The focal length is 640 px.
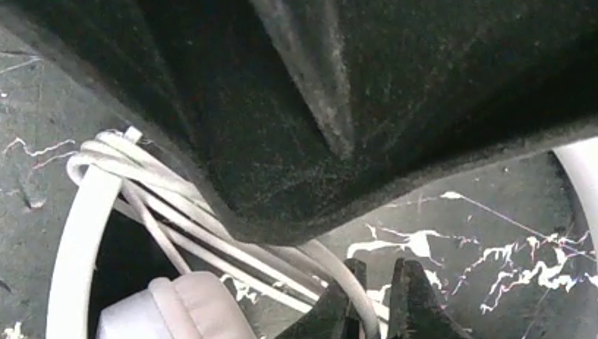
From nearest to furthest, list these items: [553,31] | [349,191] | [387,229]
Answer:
1. [553,31]
2. [349,191]
3. [387,229]

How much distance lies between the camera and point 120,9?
7.2 centimetres

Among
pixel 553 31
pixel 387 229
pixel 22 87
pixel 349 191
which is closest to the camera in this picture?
pixel 553 31

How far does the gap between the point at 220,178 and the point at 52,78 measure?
0.318ft

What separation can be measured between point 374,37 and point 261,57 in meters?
0.014

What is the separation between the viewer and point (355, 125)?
0.081m

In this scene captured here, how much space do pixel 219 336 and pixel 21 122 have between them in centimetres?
8.2

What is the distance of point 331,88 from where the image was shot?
0.075 metres

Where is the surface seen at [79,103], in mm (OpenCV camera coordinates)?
(-55, -17, 177)

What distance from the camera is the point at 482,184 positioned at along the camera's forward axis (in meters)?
0.212

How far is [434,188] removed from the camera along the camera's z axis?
0.679 feet

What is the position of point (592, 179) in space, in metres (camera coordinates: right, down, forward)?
(0.098, 0.003, 0.199)

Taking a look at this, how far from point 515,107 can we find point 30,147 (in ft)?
0.465

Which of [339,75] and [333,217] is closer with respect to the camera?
[339,75]

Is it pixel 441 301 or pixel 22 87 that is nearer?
pixel 22 87

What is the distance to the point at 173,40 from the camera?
0.077 metres

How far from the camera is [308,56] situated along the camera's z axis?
0.229 feet

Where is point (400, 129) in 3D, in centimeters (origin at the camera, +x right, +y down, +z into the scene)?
(1.3, -0.5, 7.9)

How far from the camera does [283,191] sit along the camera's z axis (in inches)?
3.72

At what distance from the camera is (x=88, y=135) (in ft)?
0.586

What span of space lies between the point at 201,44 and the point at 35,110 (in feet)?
0.369

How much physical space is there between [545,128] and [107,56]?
47 millimetres

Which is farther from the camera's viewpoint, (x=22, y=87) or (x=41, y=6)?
(x=22, y=87)
